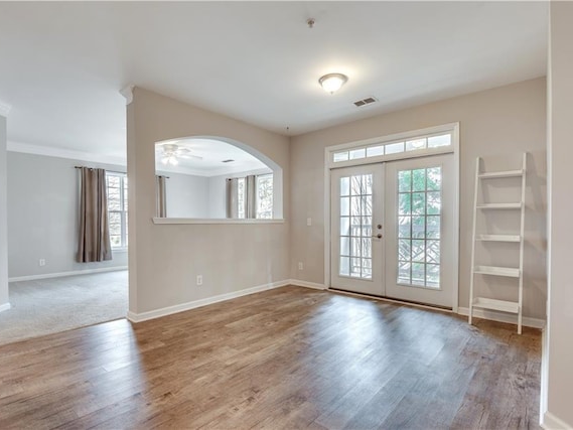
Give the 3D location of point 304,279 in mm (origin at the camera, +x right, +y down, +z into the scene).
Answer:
(312, 1138, 5310)

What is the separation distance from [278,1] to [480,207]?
3.02 meters

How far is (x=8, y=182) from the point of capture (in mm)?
5589

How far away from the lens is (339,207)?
16.2 ft

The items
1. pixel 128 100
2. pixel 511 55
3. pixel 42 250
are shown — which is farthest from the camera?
pixel 42 250

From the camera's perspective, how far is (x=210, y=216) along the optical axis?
9249 millimetres

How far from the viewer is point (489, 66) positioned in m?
3.09

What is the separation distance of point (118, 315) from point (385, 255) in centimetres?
365

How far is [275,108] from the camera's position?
413 centimetres

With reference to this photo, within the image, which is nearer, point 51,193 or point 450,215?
point 450,215

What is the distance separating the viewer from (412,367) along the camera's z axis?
2383 mm

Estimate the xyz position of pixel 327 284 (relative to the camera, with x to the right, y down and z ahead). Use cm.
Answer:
(68, 115, 500)

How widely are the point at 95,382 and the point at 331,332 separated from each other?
2.08m

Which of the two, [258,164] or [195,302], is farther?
[258,164]

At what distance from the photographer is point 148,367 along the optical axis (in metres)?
2.32

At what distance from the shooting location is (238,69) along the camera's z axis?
3.03 m

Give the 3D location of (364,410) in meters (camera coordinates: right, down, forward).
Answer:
(0.47, 1.19, 1.84)

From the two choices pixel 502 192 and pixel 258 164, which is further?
pixel 258 164

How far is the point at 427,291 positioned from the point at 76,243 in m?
6.93

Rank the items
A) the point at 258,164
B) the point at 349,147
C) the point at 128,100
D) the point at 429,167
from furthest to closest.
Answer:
1. the point at 258,164
2. the point at 349,147
3. the point at 429,167
4. the point at 128,100

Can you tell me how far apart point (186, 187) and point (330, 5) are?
7.30 metres

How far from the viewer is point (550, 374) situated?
5.46 feet

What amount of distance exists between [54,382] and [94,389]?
35 cm
